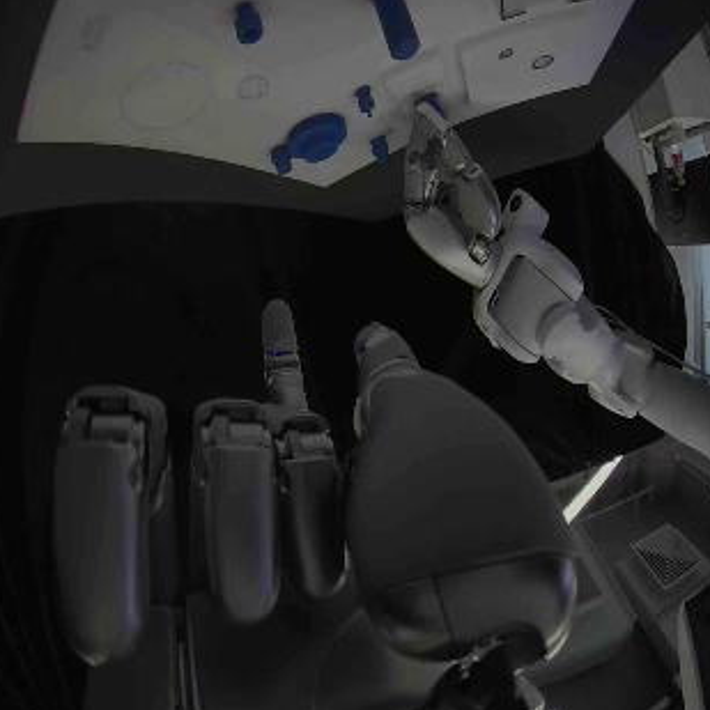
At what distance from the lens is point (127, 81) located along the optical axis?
0.126 meters

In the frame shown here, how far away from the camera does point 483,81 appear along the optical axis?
249mm

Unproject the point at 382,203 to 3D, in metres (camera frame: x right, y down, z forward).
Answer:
(0.066, -0.285, 0.690)

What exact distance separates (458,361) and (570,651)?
76.45 inches

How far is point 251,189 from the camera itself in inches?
14.86

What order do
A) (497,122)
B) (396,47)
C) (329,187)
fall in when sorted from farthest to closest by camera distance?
(329,187) > (497,122) > (396,47)

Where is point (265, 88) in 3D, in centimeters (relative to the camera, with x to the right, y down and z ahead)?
(-6.6, -16.3, 19.5)

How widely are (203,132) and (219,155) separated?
0.045m

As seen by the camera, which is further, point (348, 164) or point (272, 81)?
point (348, 164)

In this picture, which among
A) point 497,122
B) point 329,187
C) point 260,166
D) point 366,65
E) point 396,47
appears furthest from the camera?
point 329,187

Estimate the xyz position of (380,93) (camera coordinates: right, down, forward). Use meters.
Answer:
(0.025, -0.197, 0.250)

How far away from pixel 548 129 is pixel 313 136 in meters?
0.419

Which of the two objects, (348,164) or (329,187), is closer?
(348,164)

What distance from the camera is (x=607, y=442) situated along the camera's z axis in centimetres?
112.6

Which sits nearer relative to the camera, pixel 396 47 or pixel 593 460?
pixel 396 47

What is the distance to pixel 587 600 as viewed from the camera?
5.157 ft

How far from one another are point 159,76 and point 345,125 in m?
0.183

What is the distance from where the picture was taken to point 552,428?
1.116m

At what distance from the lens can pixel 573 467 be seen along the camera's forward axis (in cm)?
115.4

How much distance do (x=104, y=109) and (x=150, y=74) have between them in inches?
1.47

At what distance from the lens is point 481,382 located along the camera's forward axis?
3.512 ft

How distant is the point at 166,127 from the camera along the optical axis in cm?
18.5

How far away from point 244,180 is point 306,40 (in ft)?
0.725
